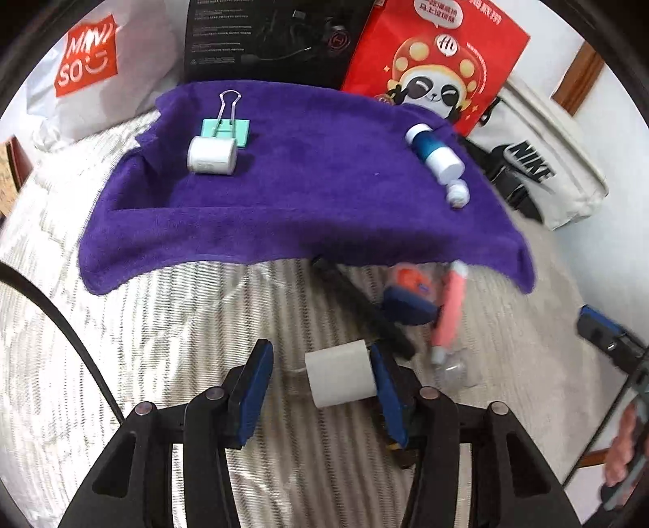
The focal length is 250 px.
The estimated depth of the striped grey-white quilt at pixel (x=170, y=325) from the camera is 11.7 cm.
The segment joining the purple fleece towel at pixel (x=304, y=195) and the striped grey-white quilt at pixel (x=170, y=325) has a length of 12.6 cm.
Seen from the camera, the flat black stick at pixel (x=361, y=305) lies at a depth of 13.3 cm.
Comparing the spot at (x=319, y=422) and the purple fleece towel at pixel (x=304, y=195), the smaller distance from the camera belongs to the spot at (x=319, y=422).
The distance between the lens and the mint-green binder clip at pixel (x=226, y=129) is 17.2 cm.
